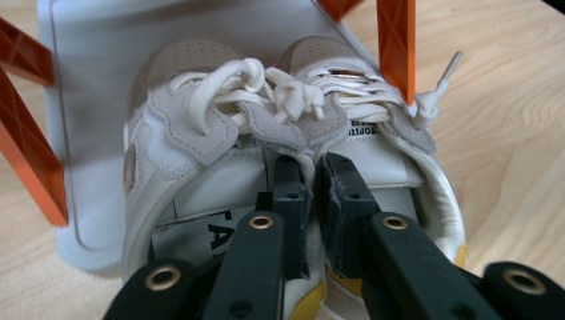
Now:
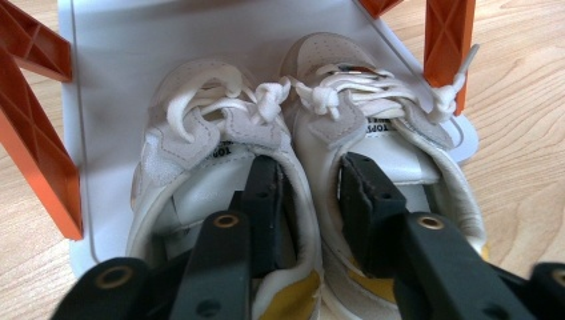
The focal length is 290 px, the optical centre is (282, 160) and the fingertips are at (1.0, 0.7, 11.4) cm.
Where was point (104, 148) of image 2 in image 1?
[86, 146]
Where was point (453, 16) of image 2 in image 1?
[399, 18]
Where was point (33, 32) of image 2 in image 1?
[16, 40]
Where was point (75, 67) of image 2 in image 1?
[56, 72]
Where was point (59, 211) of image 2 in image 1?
[46, 200]
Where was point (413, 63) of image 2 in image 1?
[373, 63]
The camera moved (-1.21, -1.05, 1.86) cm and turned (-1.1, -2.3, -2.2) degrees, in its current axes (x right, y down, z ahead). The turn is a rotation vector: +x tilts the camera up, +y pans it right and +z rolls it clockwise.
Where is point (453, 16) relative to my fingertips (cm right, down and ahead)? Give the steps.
Same point in image 1: (399, 18)
Lens distortion: small
With the camera's turn undone = (399, 18) rotated by (1.1, 2.3, 2.2) degrees = (420, 13)
Parallax in x = 420 - 453 = -33 px
Pixels from centre = 420 - 282 = 138 px
Depth = (focal length * move right - pixels from centre * move ahead) / parallax = (290 * (-1.21) - 138 * 1.86) / (-33) = (-350.9 - 256.68) / (-33) = -607.58 / (-33) = 18.4 cm
Right of the camera: about 11.0 cm
Down from the camera: about -9.2 cm
Offset = (right, down, depth) - fingertips = (11.0, -9.2, 18.4) - (1.0, 0.7, 11.4) = (10.0, -9.9, 7.0) cm
Between the fingers? no
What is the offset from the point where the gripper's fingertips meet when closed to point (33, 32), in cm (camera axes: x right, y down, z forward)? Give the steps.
Same point in image 1: (16, 40)
Lens distortion: small
With the camera's turn undone = (16, 40) rotated by (1.1, 2.3, 2.2) degrees = (39, 28)
Parallax in x = 39 - 33 = 6 px, too small to triangulate
Depth by eye: about 16.0 cm
Right of the camera = (x - centre x) * depth / focal length = (33 - 282) * 16.0 / 290 = -13.7 cm
Down from the camera = (y - centre y) * depth / focal length = (32 - 160) * 16.0 / 290 = -7.1 cm
Offset = (right, down, depth) - fingertips = (-13.7, -7.1, 16.0) - (1.0, 0.7, 11.4) = (-14.7, -7.8, 4.6) cm
Between the fingers? no
